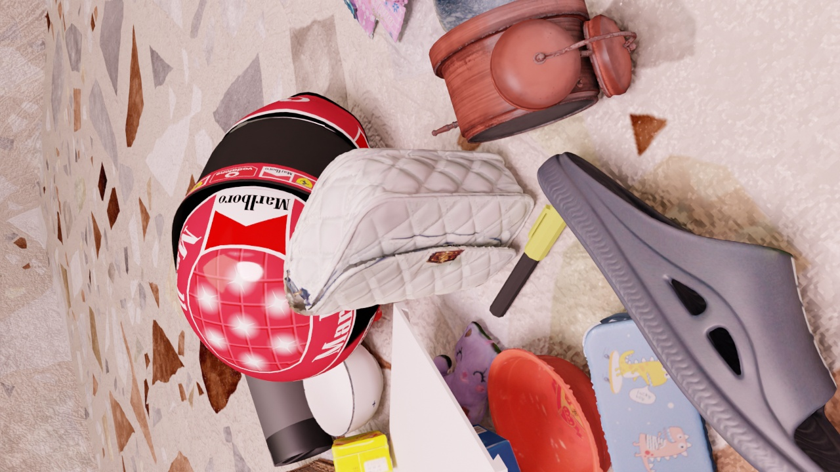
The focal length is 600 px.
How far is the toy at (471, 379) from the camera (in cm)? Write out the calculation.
Edge pixels: (437, 355), (479, 423)
Actual span ≈ 7.7 cm
Apparent span = √((479 − 437)² + (423 − 355)²) = 80 px
Distance = focal length × actual span ÷ apparent span = 600 × 7.7 ÷ 80 = 57.8 cm
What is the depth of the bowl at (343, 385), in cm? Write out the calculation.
Edge pixels: (312, 416), (382, 372)
Actual span ≈ 9.8 cm
Apparent span = √((382 − 312)² + (416 − 372)²) = 83 px
Distance = focal length × actual span ÷ apparent span = 600 × 9.8 ÷ 83 = 70.8 cm
